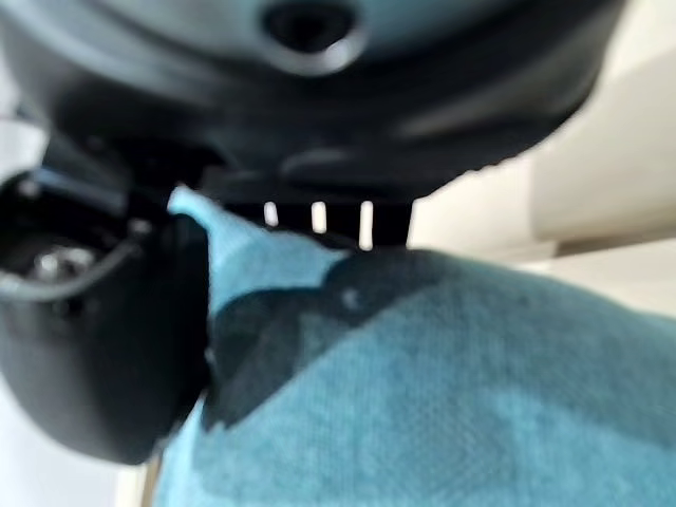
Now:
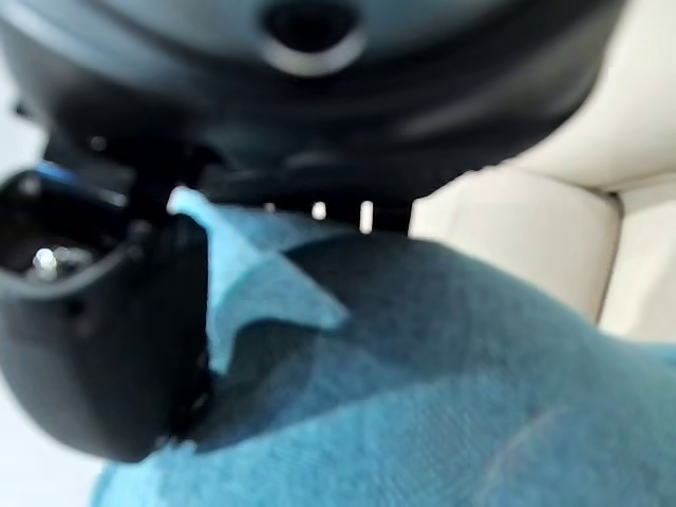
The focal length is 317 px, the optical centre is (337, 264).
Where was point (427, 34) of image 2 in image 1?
on the gripper
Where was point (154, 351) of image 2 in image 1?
on the gripper
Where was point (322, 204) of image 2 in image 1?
on the gripper
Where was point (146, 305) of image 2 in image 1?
on the gripper
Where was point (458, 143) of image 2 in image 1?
on the gripper
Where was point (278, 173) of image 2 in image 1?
on the gripper
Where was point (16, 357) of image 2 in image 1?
on the gripper
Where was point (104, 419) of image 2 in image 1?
on the gripper
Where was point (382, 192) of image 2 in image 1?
on the gripper
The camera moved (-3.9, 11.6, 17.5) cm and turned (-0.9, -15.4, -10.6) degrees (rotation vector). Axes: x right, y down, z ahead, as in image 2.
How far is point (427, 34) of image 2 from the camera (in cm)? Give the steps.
Match in image 1: it moves with the camera, so can't triangulate
Estimated depth ~ 4.5 cm
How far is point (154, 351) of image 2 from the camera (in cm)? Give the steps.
Match in image 1: it moves with the camera, so can't triangulate
Estimated depth ~ 8.2 cm
